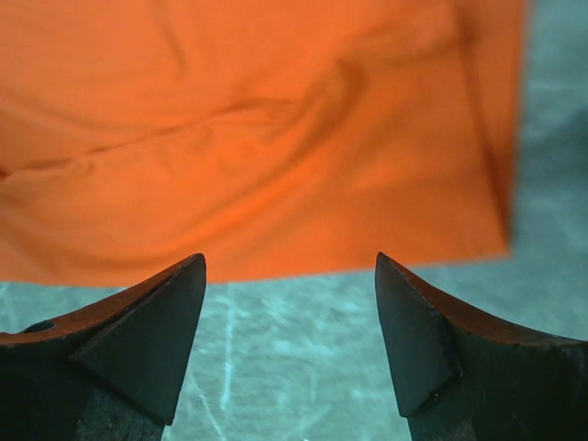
- Along the viewing direction, how far away is the point at 2,113?
- 28.7 cm.
- the depth at the point at 15,151?
- 29.8 cm.
- Camera-to-point at 530,160 range?
- 18.9 cm.
